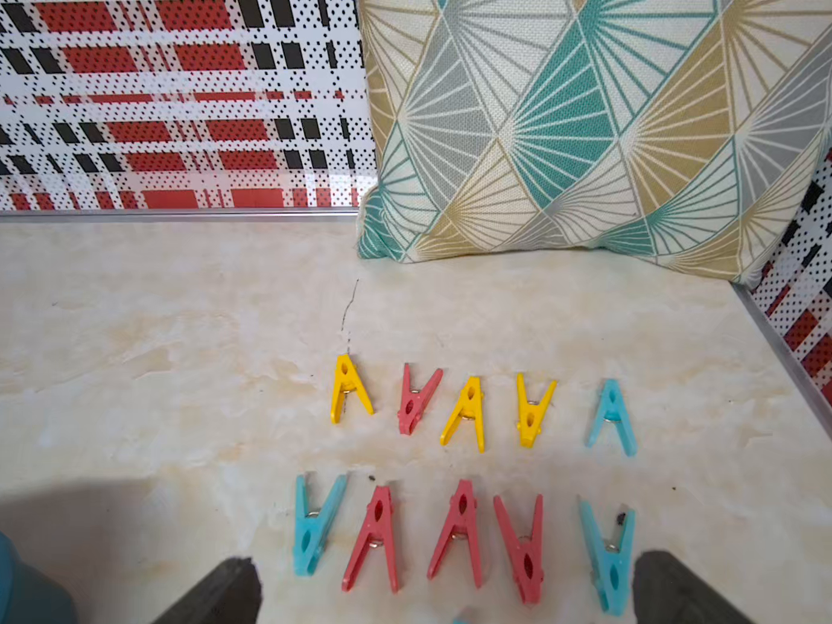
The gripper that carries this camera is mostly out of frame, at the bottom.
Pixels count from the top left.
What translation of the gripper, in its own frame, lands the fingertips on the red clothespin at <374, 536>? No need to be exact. 4 cm left, 11 cm down and 11 cm forward
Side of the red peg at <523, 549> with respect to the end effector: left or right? Right
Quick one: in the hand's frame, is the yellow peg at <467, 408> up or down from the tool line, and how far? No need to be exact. 7 cm down
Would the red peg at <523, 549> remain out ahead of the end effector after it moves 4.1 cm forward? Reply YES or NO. YES
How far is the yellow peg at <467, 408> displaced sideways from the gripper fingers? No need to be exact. 2 cm right
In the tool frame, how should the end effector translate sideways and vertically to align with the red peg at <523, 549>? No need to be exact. 5 cm right and 11 cm down
